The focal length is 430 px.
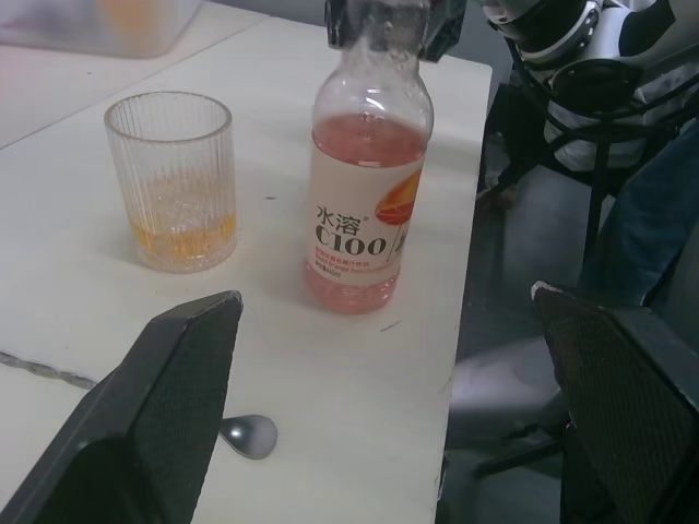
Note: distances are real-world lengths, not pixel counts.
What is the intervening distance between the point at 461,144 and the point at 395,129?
0.294 m

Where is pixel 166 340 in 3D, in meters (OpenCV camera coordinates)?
(-0.029, 0.012, 0.069)

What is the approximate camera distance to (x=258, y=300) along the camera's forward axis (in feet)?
0.890

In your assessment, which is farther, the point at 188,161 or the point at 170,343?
the point at 188,161

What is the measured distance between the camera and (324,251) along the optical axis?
0.782ft

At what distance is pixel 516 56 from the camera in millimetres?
351

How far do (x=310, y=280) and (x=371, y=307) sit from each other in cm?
4.1

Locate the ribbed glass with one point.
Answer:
(177, 179)

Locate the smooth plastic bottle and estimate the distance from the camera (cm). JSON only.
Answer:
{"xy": [363, 194], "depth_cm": 20.8}

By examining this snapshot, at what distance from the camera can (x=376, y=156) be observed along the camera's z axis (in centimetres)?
19.9

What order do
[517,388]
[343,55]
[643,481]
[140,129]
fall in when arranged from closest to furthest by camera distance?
[643,481] < [343,55] < [140,129] < [517,388]

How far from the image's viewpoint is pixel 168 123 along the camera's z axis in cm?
26.3

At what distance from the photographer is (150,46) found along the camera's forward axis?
0.511 meters

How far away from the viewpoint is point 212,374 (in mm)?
81

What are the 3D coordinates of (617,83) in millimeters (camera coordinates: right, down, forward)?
(199, -137, 319)

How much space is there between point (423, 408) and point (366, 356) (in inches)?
1.69

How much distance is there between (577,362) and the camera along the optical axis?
8.3cm

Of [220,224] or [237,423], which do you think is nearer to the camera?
[237,423]

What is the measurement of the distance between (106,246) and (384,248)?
0.617ft
